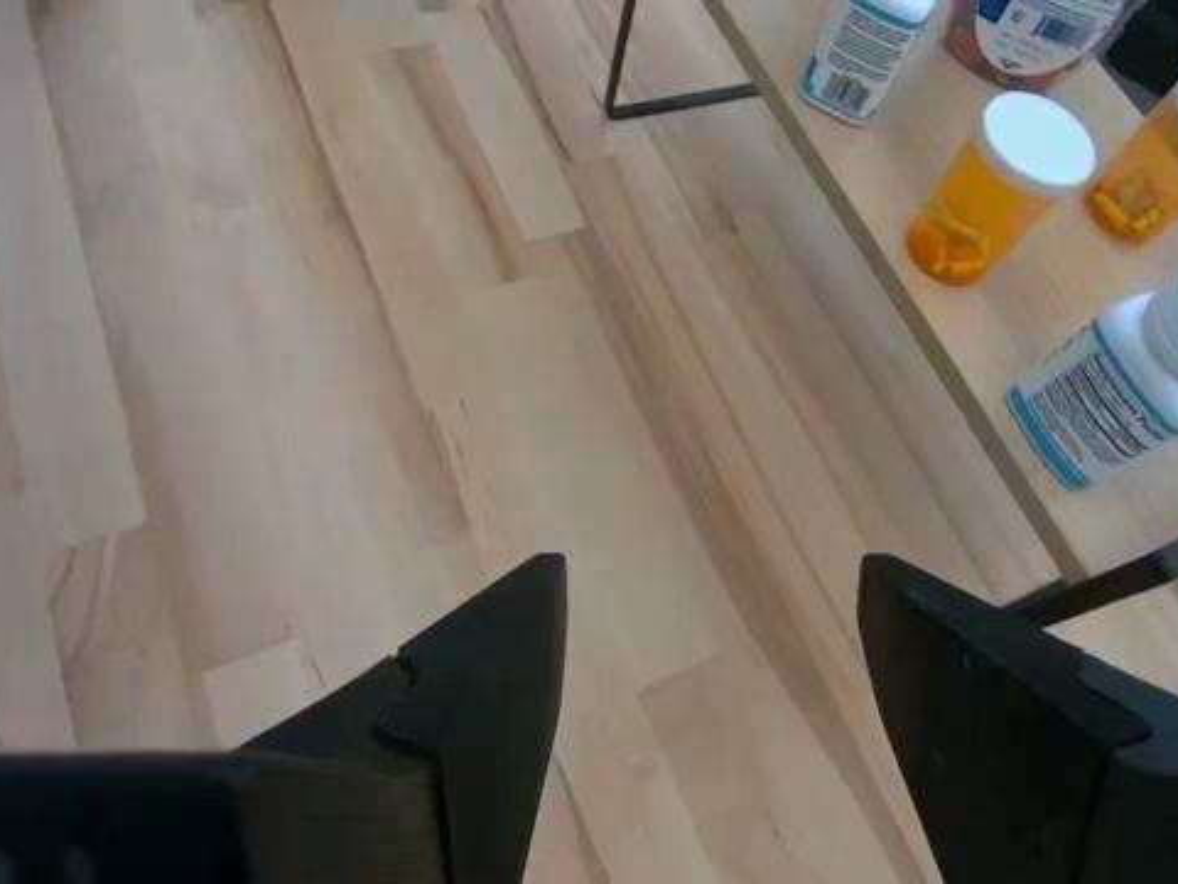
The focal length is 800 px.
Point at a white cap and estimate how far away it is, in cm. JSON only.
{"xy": [1036, 146], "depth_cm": 28.7}
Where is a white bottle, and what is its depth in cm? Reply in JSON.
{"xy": [1152, 372], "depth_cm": 25.6}
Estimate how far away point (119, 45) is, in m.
0.49
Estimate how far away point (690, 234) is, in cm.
51.5
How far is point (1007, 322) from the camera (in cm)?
33.7
